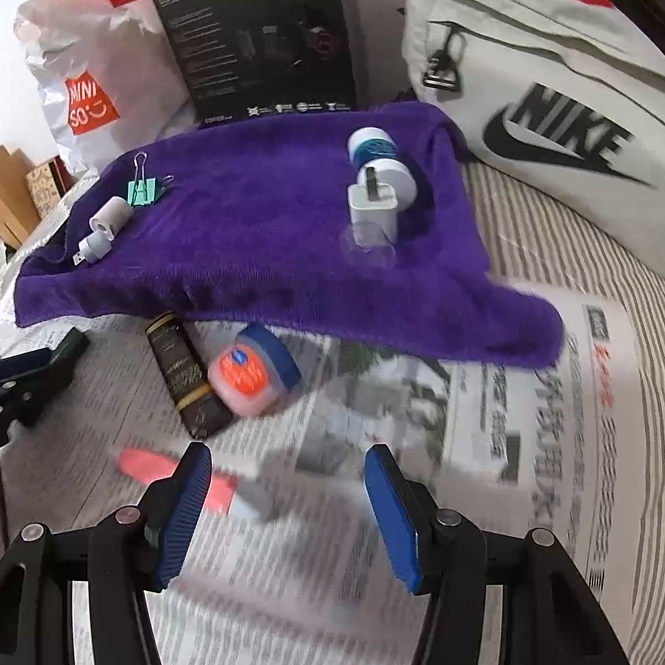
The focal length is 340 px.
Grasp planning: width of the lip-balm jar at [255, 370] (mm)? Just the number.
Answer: 36
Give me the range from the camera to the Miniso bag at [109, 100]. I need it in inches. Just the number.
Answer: 10.4
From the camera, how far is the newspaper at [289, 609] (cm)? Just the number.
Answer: 10.6
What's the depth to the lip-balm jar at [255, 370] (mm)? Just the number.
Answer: 144
